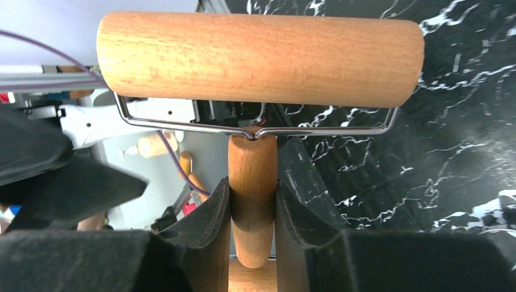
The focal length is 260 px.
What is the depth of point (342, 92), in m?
0.09
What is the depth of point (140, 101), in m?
0.40
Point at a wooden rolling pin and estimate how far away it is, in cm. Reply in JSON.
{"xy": [336, 61], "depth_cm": 8.2}
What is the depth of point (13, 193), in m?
0.18
